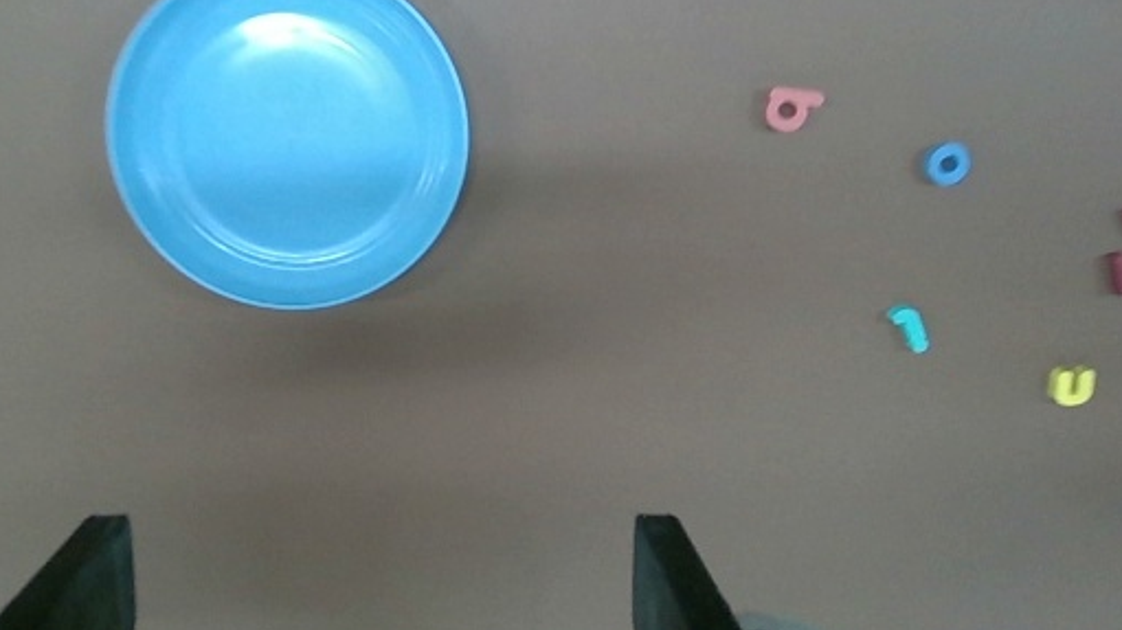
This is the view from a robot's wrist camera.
Query: I'd like to know the width of the blue plate. Use millimeters. No need to be exact.
Result: My estimate is 199 mm.
